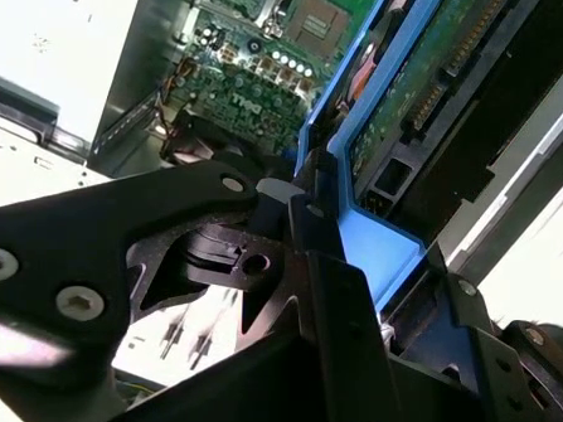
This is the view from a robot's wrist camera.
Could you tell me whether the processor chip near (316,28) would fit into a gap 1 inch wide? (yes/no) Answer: No
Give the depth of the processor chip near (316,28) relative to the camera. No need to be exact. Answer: Approx. 16 inches
